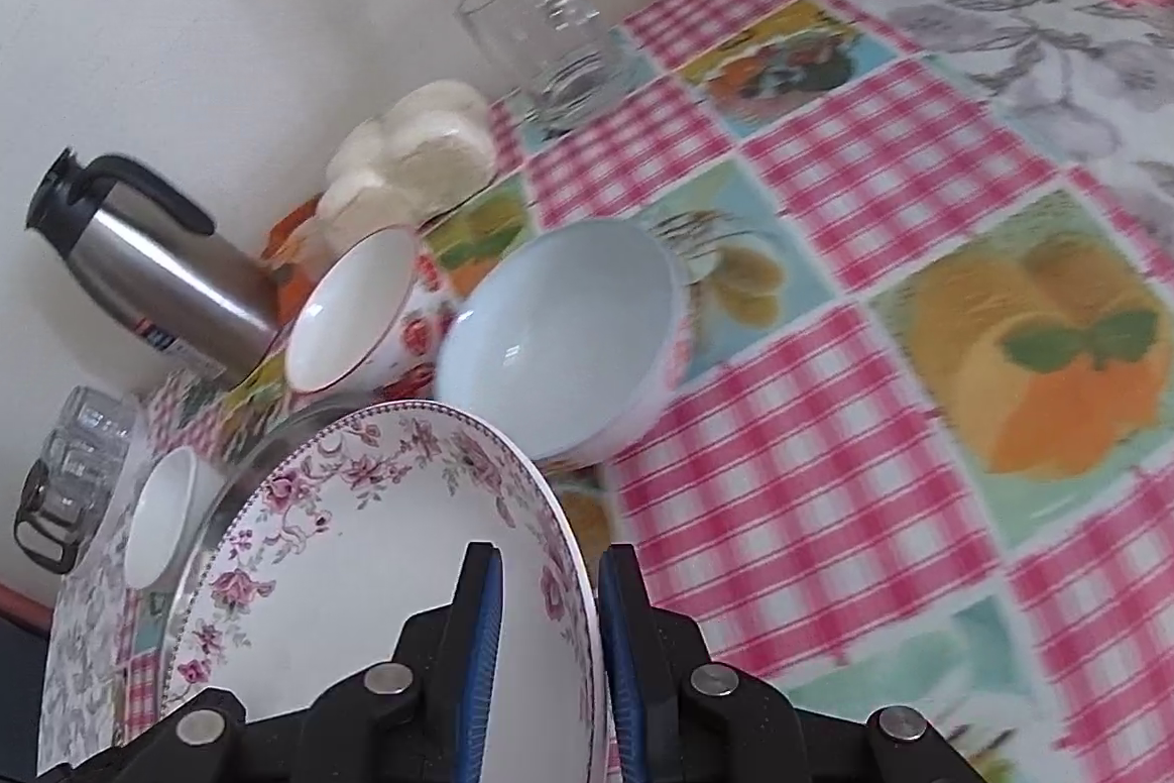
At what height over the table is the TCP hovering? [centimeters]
10.5
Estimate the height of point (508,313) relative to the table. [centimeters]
3.9
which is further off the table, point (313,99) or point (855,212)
point (313,99)
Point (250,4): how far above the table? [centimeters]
22.1
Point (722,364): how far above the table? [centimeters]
0.0
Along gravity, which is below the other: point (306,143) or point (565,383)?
point (565,383)
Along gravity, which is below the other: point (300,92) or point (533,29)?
point (533,29)
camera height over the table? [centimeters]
21.2
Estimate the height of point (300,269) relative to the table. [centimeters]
3.3
